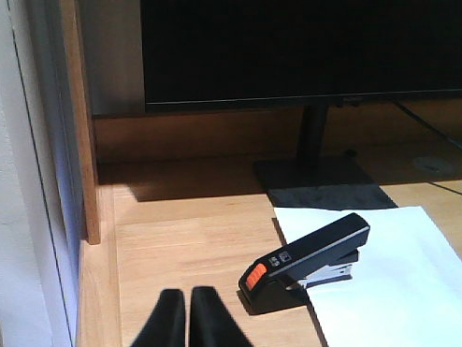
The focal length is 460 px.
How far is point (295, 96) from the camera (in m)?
0.58
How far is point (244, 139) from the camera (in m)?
0.79
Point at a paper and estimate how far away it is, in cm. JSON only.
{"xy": [409, 326], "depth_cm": 47.3}
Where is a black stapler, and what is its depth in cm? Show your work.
Location: (274, 284)
Endpoints: (245, 299), (366, 238)
Size in the image = sqrt((366 - 245)**2 + (299 - 238)**2) = 136 px
Real size ~ 14.3 cm
Depth = focal length * real size / size in the image = 460 * 14.3 / 136 = 48.4 cm
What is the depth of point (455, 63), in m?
0.59
